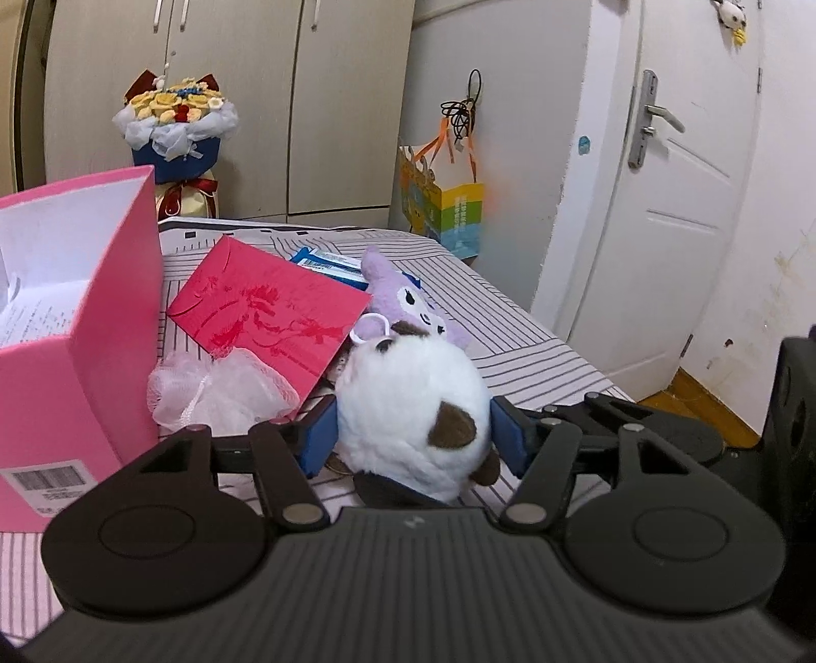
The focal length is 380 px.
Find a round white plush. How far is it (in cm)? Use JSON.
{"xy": [392, 392], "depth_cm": 13.7}
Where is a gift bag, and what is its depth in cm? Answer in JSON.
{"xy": [443, 192], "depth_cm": 73.9}
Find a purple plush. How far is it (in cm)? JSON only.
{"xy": [398, 300], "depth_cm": 24.9}
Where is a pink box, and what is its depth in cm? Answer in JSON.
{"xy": [92, 376], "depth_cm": 9.3}
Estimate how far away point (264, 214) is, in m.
1.005
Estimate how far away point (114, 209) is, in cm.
27.3
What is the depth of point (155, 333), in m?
0.237
